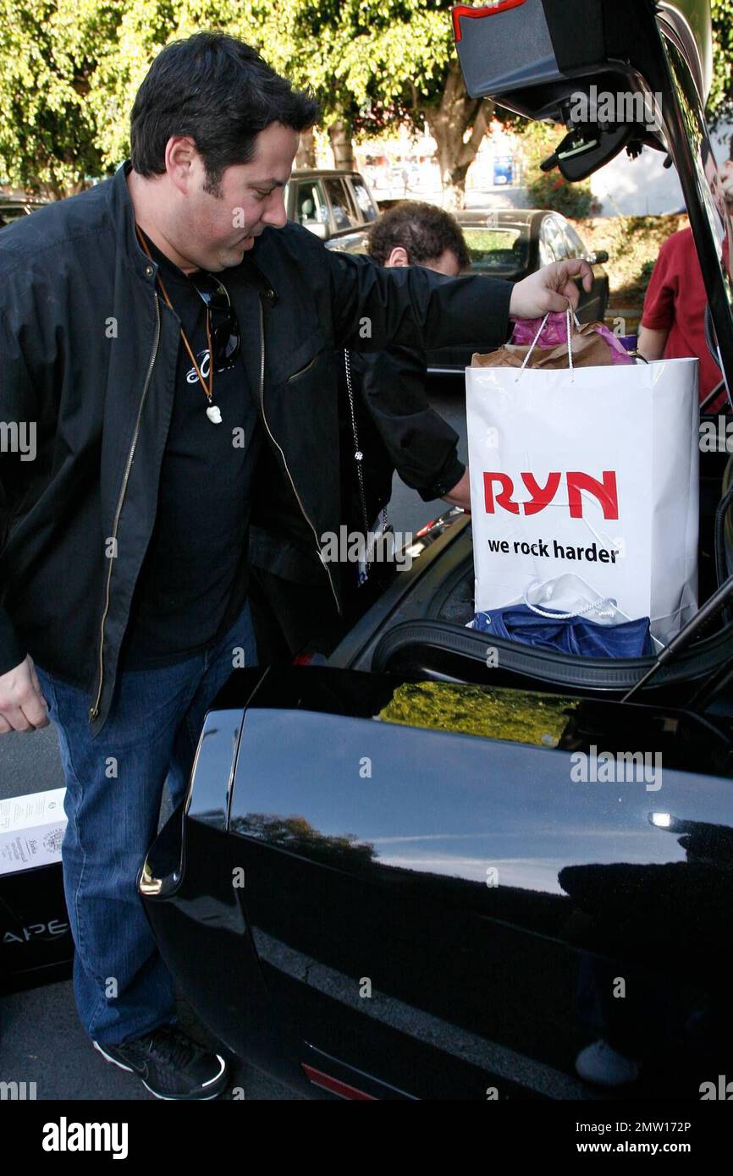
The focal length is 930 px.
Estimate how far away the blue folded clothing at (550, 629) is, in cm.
166.1
